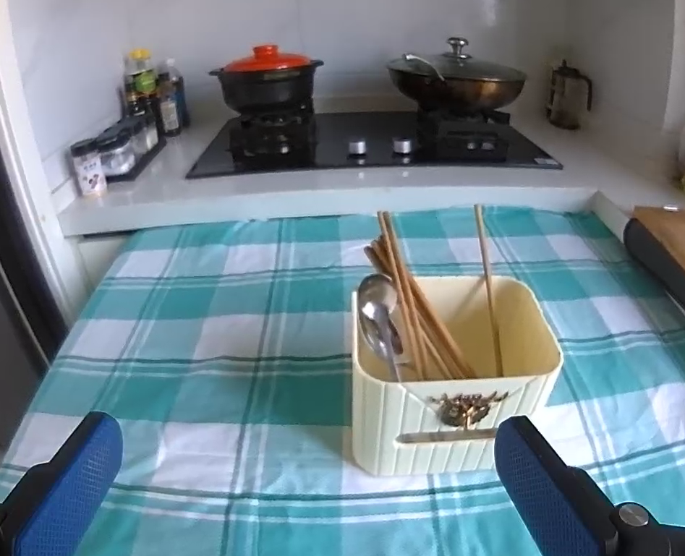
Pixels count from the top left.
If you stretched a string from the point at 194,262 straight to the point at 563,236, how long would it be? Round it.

They're about 61 cm apart.

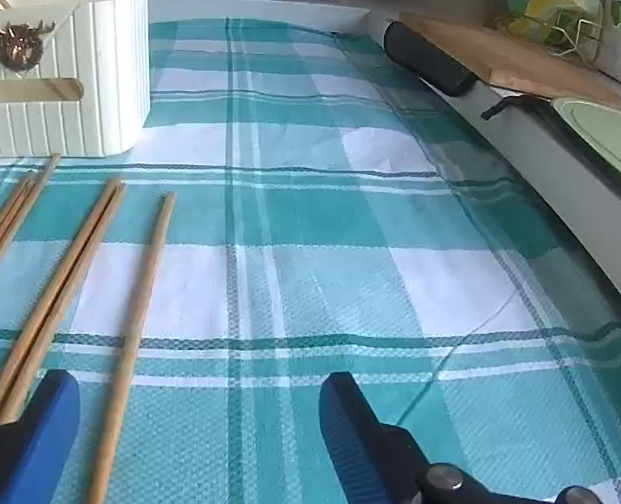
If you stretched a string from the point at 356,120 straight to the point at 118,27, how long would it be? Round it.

They're about 24 cm apart.

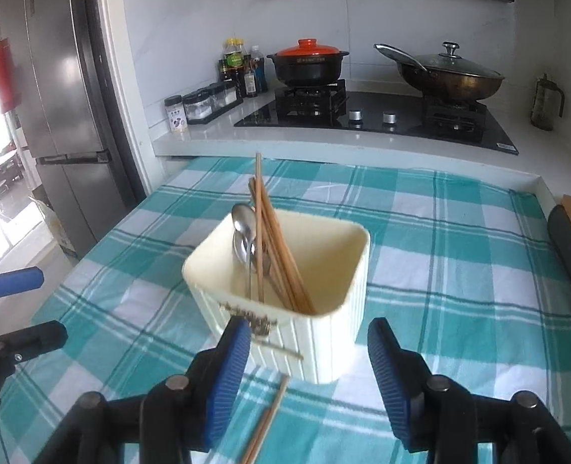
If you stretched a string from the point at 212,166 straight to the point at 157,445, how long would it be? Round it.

They're about 74 cm apart.

